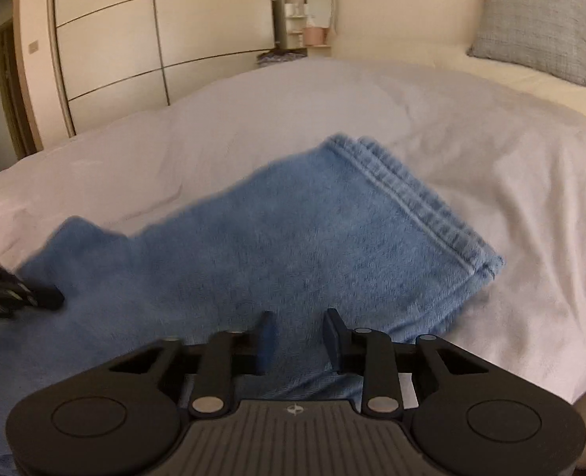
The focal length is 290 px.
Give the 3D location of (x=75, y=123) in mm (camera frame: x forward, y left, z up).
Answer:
(1671, 1660, 903)

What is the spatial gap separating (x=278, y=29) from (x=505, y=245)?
2.39 meters

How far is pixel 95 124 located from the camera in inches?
69.15

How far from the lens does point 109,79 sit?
164.1 centimetres

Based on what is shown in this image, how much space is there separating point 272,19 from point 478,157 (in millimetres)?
2249

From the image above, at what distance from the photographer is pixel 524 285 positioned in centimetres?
19.3

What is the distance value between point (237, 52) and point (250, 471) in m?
2.42

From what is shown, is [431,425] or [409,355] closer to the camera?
[431,425]

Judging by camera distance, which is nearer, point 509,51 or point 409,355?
point 409,355

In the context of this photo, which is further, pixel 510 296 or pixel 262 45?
pixel 262 45

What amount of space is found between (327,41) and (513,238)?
194.8cm

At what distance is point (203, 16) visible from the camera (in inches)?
65.33

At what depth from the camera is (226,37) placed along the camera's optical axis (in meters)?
1.81

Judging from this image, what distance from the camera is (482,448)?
0.04 metres

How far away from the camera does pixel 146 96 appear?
1.83 m

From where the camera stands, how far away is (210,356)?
0.254ft

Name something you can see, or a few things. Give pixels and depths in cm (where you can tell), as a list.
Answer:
- blue towel (283, 236)
- small round emblem (295, 409): 5.5 cm

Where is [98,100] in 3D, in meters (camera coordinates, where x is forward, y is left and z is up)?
(1.681, 1.454, 1.047)
